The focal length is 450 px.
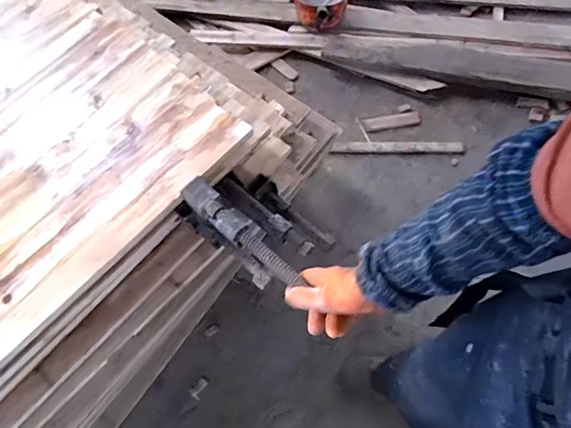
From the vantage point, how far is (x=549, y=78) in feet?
5.201

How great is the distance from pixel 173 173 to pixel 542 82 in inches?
57.08

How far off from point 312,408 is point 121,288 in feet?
2.424

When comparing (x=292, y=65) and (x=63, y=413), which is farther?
(x=292, y=65)

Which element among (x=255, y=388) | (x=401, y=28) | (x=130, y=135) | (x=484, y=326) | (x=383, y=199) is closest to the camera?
(x=484, y=326)

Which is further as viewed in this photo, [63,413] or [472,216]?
[63,413]

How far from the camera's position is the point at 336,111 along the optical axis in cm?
171.7

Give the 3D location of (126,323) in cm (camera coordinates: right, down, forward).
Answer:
(-31.1, 21.4, 87.8)

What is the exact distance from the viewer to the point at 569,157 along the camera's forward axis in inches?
10.85

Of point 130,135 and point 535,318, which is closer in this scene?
point 535,318

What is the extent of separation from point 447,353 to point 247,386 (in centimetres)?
83.3

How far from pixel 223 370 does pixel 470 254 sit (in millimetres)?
1060

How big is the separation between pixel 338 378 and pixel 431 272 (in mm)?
921

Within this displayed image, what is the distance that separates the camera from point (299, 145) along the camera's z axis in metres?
1.134

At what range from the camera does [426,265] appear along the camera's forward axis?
1.561 ft

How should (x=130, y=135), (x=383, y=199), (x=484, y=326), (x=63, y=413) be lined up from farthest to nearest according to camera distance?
1. (x=383, y=199)
2. (x=63, y=413)
3. (x=130, y=135)
4. (x=484, y=326)

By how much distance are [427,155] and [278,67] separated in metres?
0.668

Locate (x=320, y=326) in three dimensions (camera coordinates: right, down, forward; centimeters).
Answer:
(4.6, 15.1, 60.1)

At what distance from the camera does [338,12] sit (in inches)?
67.46

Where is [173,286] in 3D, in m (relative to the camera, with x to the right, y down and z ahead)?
(-0.223, 0.144, 0.894)

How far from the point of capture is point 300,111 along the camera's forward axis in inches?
47.96

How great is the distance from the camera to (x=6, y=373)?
67.7 centimetres

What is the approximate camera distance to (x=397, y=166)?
152.4cm
